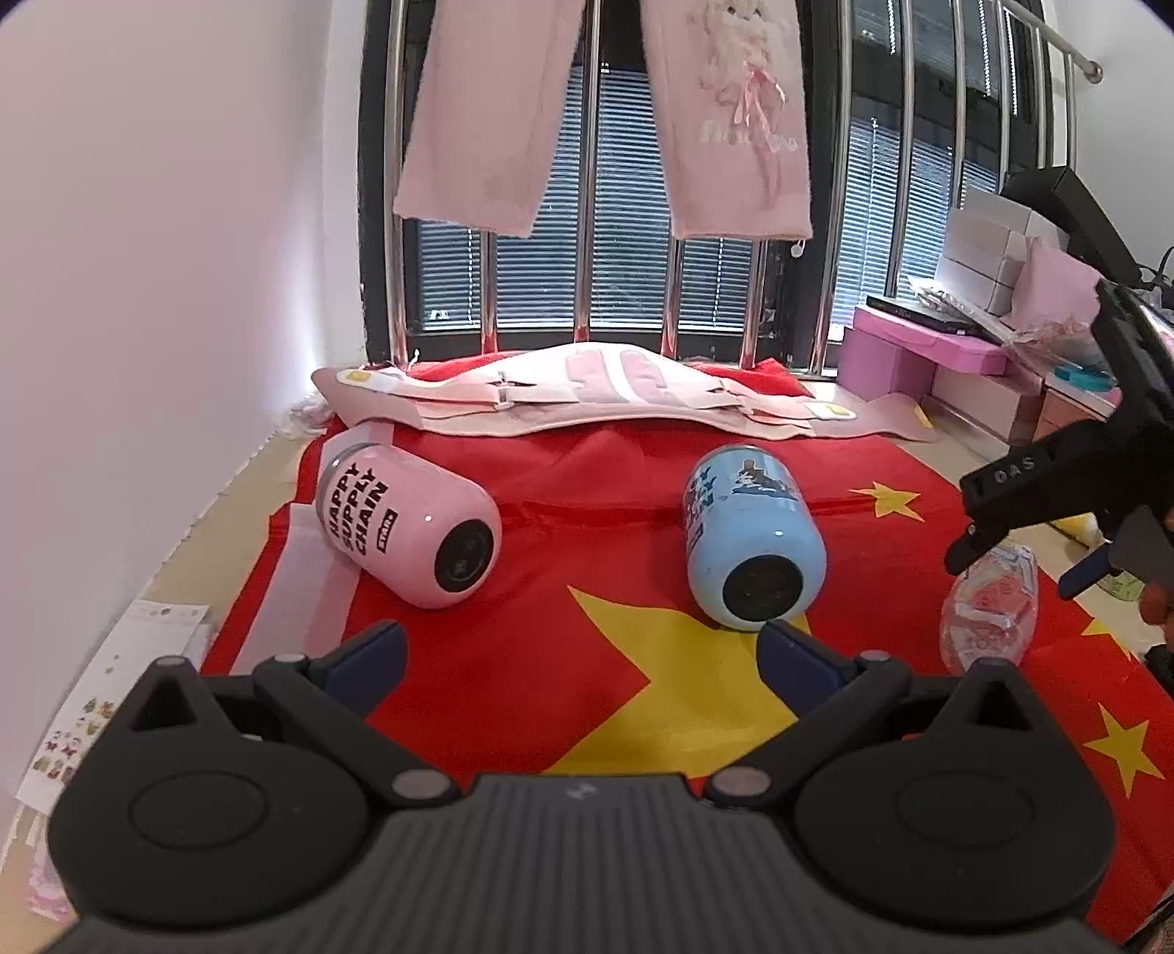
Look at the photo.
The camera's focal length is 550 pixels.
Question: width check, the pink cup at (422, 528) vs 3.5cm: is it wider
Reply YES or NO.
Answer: YES.

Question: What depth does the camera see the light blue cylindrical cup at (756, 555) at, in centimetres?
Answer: 28.3cm.

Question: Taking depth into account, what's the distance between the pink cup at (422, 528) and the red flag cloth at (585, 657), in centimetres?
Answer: 11.5cm.

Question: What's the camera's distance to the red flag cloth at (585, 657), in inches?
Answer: 11.6in.

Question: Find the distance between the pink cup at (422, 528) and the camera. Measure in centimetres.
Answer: 28.9cm.

